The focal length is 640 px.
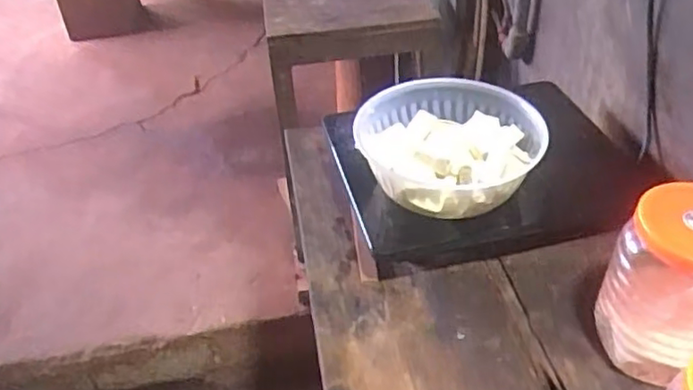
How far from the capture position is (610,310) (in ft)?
1.97

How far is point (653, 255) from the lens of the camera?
21.76 inches

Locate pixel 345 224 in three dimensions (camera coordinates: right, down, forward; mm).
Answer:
(-1, 37, 798)

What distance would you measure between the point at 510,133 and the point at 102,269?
1.35 metres

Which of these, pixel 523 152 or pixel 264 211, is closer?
pixel 523 152

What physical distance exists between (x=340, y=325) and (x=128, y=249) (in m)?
1.25

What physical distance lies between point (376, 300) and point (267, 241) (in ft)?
3.38

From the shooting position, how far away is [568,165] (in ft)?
2.72

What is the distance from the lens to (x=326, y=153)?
2.968 ft

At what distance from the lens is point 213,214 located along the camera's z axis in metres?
1.92

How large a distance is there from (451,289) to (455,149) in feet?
0.51

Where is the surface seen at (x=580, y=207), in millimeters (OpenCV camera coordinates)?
(295, 15, 790)

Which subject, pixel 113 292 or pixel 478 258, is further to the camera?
pixel 113 292

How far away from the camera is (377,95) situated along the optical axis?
2.498ft

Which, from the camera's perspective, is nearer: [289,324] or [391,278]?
[391,278]

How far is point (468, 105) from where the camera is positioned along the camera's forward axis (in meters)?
0.77

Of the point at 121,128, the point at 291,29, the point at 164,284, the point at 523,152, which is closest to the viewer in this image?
the point at 523,152

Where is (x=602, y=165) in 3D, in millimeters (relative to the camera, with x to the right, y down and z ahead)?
(333, -38, 814)

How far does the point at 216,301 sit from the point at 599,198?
1.10 metres

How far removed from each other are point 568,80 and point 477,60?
0.27 m

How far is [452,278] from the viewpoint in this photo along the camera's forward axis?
2.372ft

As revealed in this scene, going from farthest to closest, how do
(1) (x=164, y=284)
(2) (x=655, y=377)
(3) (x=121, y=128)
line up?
(3) (x=121, y=128)
(1) (x=164, y=284)
(2) (x=655, y=377)

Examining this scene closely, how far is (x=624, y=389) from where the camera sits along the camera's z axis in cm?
60.1
